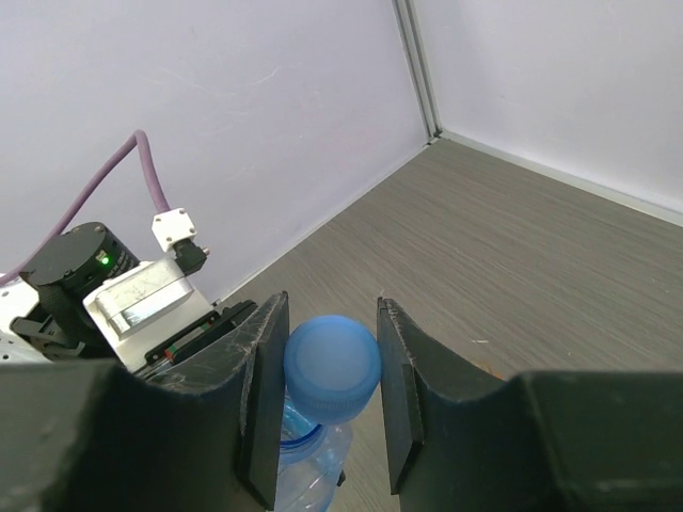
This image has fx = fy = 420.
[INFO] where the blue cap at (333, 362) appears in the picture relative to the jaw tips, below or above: Below.
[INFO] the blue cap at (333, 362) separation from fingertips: 0.027 meters.
